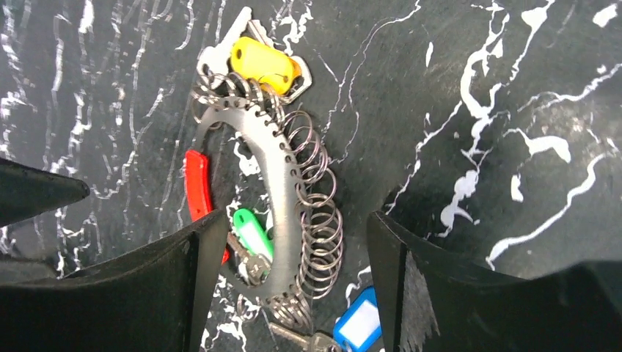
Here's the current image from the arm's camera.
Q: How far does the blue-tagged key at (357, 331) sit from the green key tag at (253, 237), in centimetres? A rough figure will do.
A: About 8cm
